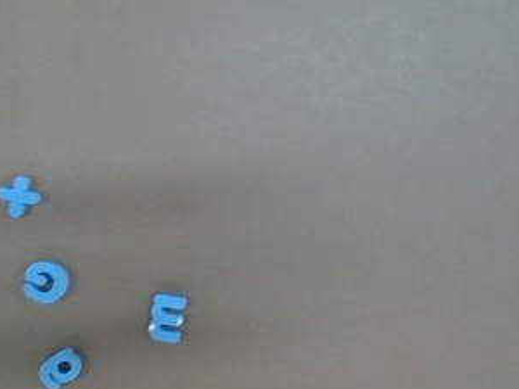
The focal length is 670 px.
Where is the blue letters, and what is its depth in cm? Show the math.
Location: (47, 282)
Edge pixels: (25, 281), (70, 281)
Apparent span = 70 - 25 = 45 px
Actual span ≈ 3.4 cm
Depth = focal length * actual span / apparent span = 670 * 3.4 / 45 = 50.6 cm
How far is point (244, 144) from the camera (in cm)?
48.1
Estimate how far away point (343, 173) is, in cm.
48.8
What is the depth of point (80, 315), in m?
0.51
